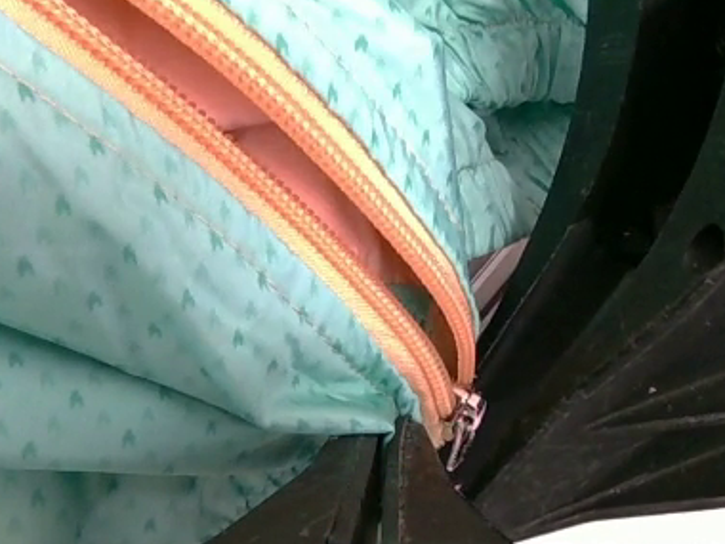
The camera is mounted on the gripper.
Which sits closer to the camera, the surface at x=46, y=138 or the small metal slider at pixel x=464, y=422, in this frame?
The closer one is the surface at x=46, y=138.
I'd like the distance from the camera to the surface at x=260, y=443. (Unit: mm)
It's about 133 millimetres away.
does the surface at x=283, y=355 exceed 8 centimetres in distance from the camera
Yep.
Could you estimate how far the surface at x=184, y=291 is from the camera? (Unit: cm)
Maybe 11.3 centimetres.
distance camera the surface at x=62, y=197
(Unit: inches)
I'd say 4.2 inches.
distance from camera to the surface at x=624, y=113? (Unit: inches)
I'd estimate 5.8 inches.
